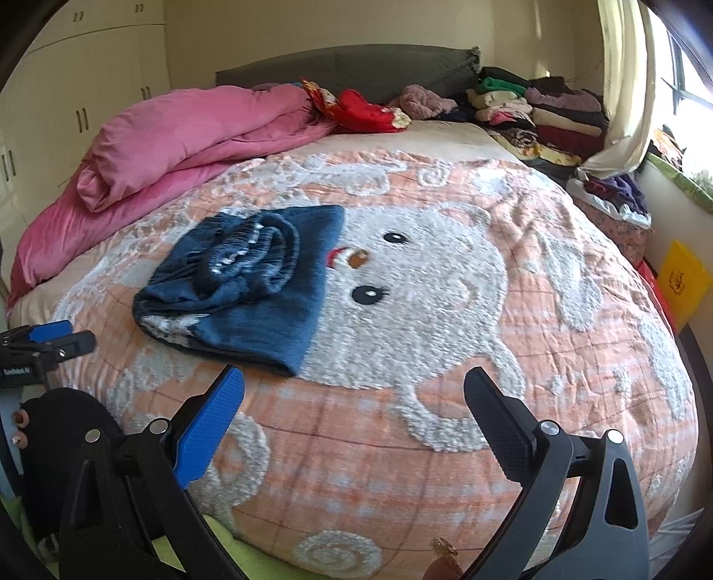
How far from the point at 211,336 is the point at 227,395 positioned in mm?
132

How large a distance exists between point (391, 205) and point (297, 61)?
212.7 cm

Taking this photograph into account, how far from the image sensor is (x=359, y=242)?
0.33 m

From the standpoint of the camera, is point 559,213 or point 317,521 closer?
point 317,521

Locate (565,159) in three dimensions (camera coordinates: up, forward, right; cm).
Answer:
(78.9, 111.1, 125.5)

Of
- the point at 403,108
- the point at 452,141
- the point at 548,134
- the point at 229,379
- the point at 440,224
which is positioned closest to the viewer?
the point at 229,379

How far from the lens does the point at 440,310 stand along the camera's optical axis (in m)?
0.23

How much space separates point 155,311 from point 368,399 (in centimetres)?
20.7

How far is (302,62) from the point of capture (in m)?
1.56

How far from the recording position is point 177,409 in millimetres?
187

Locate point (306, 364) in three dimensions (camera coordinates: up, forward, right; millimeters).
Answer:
(-56, 207, -37)

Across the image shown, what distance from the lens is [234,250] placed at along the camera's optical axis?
0.23 metres

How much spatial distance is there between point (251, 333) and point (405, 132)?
1.11m

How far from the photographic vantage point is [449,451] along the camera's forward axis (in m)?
0.15

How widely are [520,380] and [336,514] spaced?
0.543 ft

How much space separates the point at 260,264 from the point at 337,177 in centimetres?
35.4

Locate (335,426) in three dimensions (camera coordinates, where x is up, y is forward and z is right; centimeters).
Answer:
(-9.1, 17.2, -1.3)

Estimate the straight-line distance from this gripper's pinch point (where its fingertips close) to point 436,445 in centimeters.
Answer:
8.7

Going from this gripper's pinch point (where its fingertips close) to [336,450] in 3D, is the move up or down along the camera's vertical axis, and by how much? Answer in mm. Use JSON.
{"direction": "down", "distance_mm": 69}

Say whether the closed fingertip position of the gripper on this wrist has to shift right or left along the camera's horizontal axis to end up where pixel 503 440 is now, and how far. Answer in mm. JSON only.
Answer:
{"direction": "right", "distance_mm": 47}

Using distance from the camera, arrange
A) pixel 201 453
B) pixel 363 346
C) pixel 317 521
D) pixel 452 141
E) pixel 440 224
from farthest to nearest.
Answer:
1. pixel 452 141
2. pixel 440 224
3. pixel 363 346
4. pixel 317 521
5. pixel 201 453

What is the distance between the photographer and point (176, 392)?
0.644 ft

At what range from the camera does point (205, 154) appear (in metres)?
0.60

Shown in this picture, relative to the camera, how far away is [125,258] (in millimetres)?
362

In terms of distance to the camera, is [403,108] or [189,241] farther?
[403,108]

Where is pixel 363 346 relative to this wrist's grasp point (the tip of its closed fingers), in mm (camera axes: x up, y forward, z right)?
(-6, 85, 6)

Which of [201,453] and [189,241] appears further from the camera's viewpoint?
[189,241]
